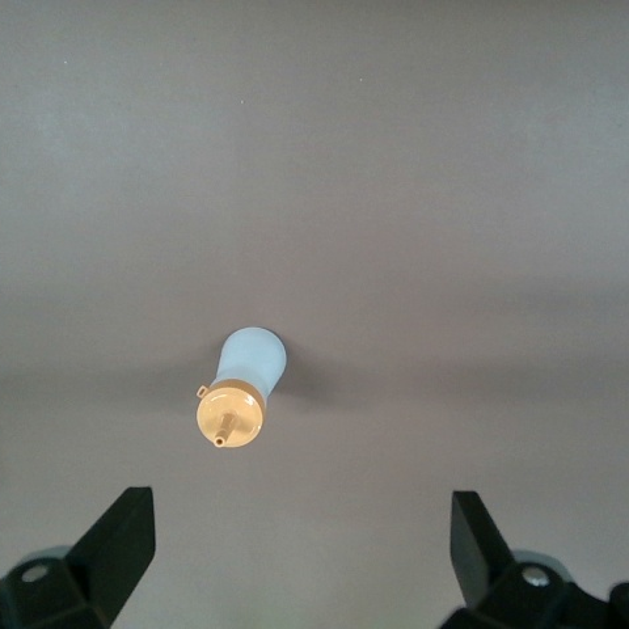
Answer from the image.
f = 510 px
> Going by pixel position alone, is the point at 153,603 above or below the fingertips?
Below
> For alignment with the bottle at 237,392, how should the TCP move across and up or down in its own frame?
Left 2.7 in / down 1.1 in
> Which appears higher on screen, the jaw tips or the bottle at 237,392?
The bottle at 237,392
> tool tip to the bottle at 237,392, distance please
Around 9.8 in
